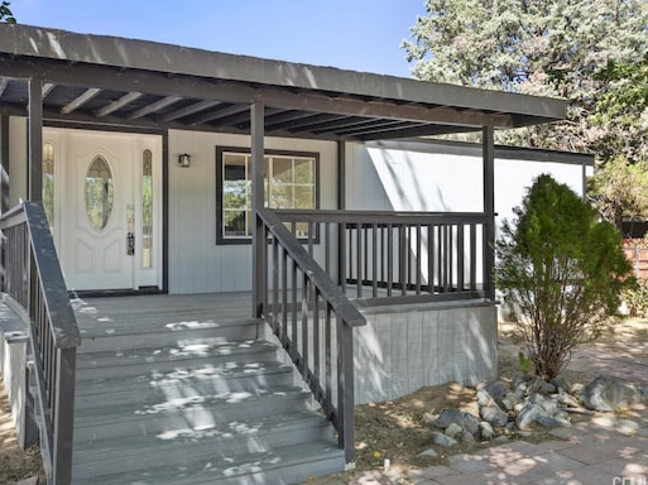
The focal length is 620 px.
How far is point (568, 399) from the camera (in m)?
5.080
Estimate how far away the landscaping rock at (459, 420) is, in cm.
452.9
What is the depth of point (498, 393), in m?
5.357
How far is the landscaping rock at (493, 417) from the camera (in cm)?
472.7
